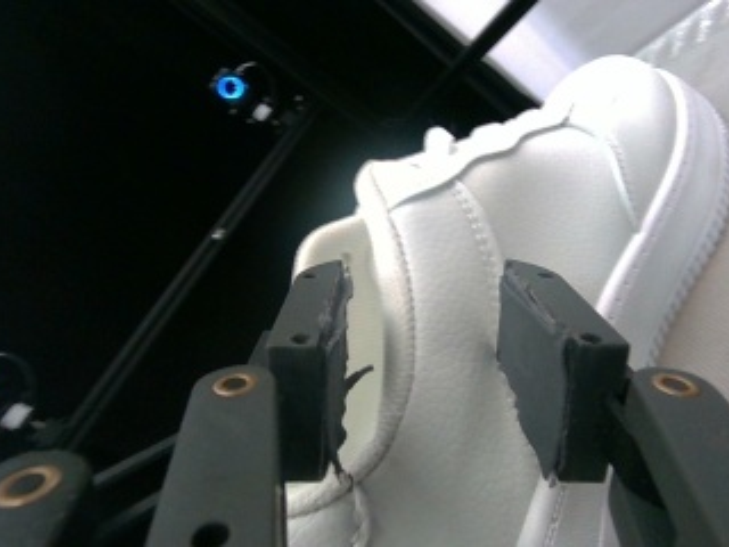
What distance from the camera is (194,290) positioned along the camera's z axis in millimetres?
1122

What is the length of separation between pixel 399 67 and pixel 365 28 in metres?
0.14

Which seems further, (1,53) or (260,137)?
(260,137)

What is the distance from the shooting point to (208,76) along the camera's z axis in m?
1.25

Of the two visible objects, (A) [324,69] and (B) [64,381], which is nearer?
(B) [64,381]

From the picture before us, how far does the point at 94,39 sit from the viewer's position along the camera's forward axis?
114.3 cm

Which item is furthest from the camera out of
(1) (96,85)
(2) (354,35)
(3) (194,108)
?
(2) (354,35)

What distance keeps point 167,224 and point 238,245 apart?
0.529 feet

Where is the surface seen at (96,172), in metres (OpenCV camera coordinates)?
(-0.578, -0.219, 1.086)

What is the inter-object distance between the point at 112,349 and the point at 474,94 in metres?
1.20

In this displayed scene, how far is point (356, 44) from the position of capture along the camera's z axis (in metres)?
1.34

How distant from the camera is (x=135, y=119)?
3.776 ft

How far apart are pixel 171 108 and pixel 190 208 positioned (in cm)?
25.2

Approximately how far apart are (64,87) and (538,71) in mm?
1403

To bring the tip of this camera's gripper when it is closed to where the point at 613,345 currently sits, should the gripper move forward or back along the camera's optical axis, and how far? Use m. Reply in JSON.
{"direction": "back", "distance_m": 0.039}

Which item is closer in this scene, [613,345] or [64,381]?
[613,345]

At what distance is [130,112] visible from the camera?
114.9 cm

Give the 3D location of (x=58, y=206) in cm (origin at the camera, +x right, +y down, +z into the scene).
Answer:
(-63.1, -13.9, 103.8)

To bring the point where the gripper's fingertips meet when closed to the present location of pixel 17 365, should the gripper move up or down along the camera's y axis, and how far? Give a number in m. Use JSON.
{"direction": "down", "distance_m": 0.166}

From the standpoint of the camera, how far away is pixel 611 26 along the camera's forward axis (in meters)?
1.47

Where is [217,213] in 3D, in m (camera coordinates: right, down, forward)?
(-0.350, -0.144, 1.195)

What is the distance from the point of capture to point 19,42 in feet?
3.49

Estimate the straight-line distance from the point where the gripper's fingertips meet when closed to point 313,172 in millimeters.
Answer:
1242

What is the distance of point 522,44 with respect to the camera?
1.65m

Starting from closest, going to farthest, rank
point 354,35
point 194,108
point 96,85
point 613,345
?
point 613,345, point 96,85, point 194,108, point 354,35

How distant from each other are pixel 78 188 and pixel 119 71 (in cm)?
30.2

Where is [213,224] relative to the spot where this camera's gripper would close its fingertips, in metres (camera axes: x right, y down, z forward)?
(-0.369, -0.122, 1.070)
